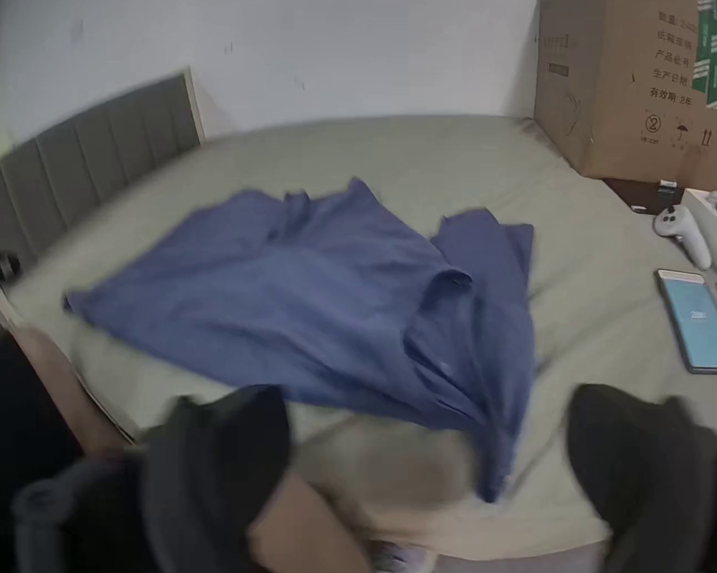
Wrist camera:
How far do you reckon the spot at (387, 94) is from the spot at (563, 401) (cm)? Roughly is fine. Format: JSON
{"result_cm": 119}
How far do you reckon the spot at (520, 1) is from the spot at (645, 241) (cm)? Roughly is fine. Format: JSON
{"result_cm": 99}
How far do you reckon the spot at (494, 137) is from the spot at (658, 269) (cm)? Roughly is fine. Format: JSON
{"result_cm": 62}
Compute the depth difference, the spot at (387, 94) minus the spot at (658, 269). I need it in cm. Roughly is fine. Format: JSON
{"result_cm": 78}
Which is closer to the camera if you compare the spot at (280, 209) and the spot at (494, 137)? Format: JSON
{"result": "spot at (280, 209)"}
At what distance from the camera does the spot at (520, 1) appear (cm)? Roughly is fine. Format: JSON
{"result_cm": 67}
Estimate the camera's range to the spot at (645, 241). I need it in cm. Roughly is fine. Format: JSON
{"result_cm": 33}
